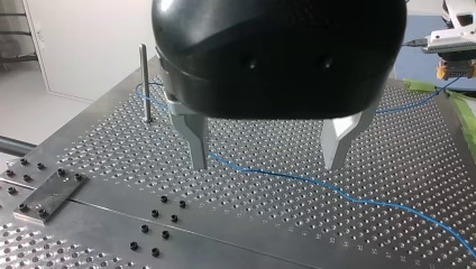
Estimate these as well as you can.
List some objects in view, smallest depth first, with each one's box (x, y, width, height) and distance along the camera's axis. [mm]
1. metal rod: [139, 44, 13, 79], 606 mm
2. metal rod: [0, 136, 37, 21], 629 mm
3. metal plate: [27, 73, 449, 196], 687 mm

